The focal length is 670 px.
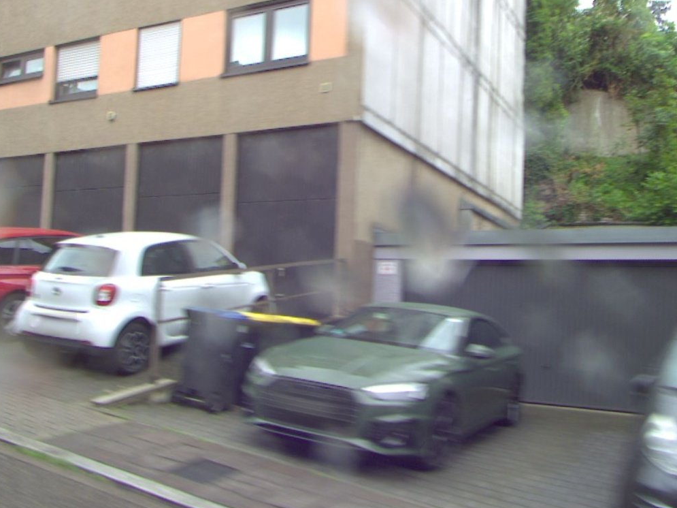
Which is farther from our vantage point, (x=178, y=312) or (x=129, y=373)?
(x=178, y=312)

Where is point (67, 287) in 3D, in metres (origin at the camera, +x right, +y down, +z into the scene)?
(-3.09, 0.38, 7.80)

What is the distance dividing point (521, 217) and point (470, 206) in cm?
607

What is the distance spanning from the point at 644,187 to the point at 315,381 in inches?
856

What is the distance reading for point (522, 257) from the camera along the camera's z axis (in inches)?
415

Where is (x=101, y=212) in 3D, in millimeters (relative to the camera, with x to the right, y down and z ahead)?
(-4928, -821, 14256)

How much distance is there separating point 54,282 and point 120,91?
7314mm

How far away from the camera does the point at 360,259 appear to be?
11.4 meters

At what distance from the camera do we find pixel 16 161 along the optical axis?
51.4 ft

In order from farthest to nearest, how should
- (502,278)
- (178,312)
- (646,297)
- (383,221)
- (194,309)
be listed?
(383,221)
(502,278)
(646,297)
(178,312)
(194,309)

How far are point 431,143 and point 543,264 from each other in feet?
14.5

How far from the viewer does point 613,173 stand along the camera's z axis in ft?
83.2

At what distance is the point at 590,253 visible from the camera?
33.0 ft

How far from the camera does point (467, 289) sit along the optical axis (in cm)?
1108

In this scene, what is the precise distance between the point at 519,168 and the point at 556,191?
3.77m

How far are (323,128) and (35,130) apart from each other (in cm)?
742

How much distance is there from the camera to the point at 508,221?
19.4 m

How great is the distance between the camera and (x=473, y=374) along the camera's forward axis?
6494 mm

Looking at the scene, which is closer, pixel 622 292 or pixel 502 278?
pixel 622 292

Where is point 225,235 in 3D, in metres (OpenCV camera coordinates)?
(-2.07, -0.32, 12.46)

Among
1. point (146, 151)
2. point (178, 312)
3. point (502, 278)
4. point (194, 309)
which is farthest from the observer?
point (146, 151)

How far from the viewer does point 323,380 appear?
18.1 feet

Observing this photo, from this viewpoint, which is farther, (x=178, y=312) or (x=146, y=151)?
(x=146, y=151)
